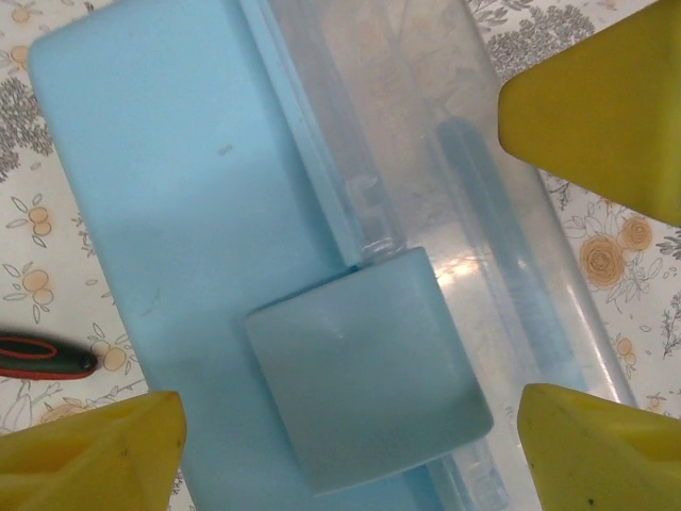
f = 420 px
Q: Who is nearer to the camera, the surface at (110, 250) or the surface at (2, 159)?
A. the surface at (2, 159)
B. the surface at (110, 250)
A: B
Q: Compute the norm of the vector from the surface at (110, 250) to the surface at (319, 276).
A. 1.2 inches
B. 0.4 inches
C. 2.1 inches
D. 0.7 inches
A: C
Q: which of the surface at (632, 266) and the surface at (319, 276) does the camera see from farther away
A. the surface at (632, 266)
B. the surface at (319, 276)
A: A
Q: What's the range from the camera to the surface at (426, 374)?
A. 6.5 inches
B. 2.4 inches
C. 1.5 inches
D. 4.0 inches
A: D
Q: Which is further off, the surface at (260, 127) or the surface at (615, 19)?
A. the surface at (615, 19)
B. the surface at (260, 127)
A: A
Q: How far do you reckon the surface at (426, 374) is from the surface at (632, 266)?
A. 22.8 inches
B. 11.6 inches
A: B
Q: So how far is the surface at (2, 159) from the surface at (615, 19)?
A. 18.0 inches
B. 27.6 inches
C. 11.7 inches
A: A
